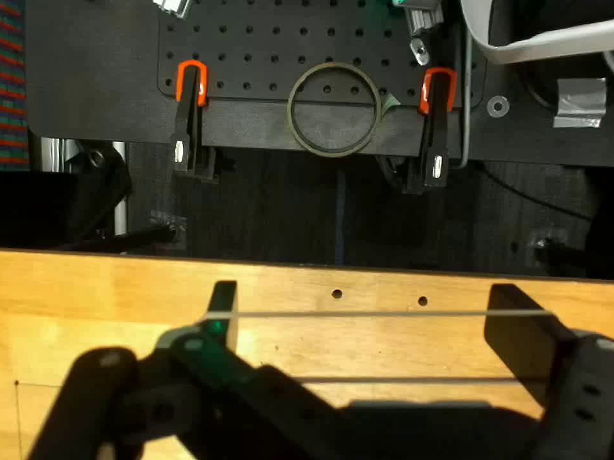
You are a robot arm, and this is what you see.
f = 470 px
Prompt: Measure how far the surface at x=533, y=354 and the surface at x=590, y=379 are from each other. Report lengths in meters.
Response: 0.038

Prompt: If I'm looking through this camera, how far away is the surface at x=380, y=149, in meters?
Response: 0.517

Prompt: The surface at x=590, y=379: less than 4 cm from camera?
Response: no

